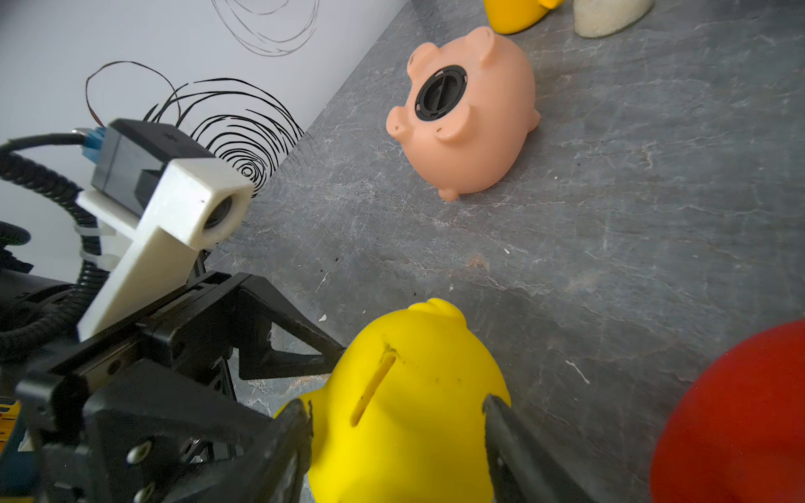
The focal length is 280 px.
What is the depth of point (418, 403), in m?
0.119
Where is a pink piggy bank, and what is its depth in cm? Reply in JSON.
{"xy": [471, 112], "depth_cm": 18.4}
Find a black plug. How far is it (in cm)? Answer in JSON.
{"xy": [440, 92], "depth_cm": 21.4}
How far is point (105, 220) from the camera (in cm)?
11.0
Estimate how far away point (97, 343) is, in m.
0.116
